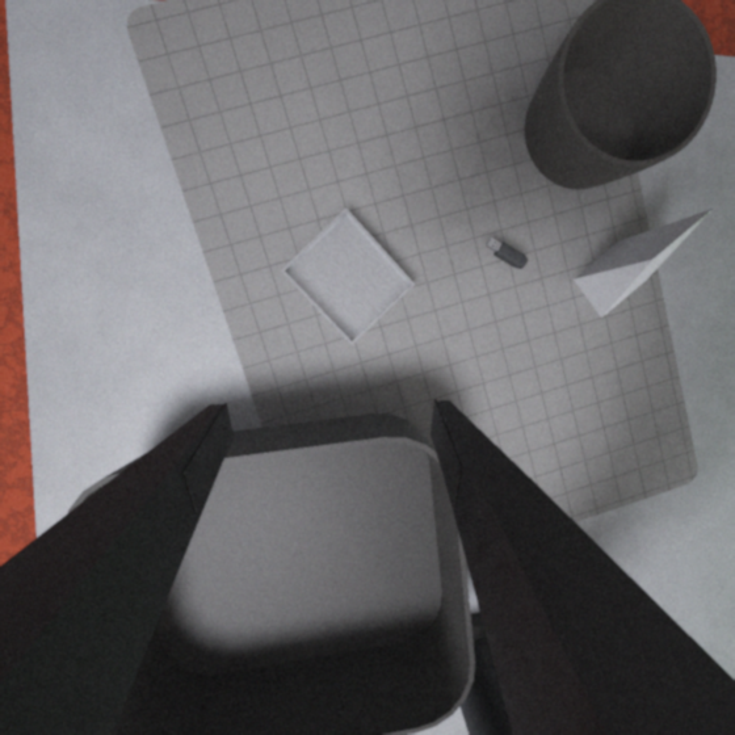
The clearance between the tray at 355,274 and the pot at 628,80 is 16.0 centimeters.
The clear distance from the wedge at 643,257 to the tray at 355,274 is 16.3 centimeters.
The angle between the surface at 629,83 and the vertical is 12°.
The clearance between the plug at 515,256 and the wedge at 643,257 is 5.5 centimeters.
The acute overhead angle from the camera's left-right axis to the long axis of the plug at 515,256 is 28°.
